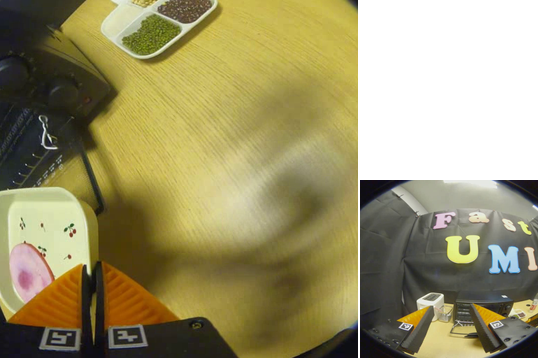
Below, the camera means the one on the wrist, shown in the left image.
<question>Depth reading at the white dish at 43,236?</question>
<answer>Maybe 16.3 centimeters.</answer>
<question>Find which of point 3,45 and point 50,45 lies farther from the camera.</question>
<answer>Point 50,45 lies farther out.</answer>
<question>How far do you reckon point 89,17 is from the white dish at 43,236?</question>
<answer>Looks like 43.3 centimeters.</answer>
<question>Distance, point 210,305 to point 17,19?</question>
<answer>That's roughly 45.5 centimeters.</answer>
